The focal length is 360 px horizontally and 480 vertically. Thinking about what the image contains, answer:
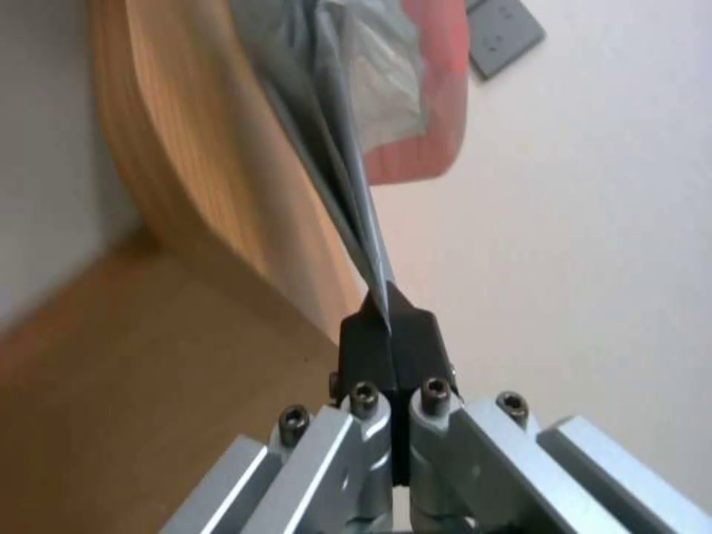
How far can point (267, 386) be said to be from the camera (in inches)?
7.27

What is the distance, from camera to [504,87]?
0.448 metres

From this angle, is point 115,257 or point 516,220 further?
point 516,220

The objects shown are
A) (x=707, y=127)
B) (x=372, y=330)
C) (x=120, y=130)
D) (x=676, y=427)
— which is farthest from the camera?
(x=707, y=127)

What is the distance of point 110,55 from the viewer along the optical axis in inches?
3.82

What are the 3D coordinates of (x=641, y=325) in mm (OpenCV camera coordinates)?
(266, 40, 329)

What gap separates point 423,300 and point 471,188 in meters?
0.117

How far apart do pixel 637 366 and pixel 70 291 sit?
0.407 meters

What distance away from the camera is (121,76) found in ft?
0.312

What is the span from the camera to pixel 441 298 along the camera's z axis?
397 mm

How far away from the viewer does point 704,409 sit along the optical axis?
298 millimetres

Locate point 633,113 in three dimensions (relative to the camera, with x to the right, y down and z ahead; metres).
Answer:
(0.304, -0.127, 0.389)

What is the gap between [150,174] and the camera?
9.7 cm

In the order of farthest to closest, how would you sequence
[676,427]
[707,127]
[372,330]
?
[707,127]
[676,427]
[372,330]

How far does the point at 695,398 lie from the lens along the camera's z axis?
0.302 meters

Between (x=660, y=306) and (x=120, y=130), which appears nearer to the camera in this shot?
(x=120, y=130)

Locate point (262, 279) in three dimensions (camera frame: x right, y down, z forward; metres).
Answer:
(-0.035, 0.003, 0.134)

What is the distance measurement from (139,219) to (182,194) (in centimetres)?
1.5

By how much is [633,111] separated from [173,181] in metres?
0.472

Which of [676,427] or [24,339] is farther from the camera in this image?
[676,427]

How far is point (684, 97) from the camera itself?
0.376 metres

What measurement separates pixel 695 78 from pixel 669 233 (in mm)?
142

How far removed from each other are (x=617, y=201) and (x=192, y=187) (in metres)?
0.415
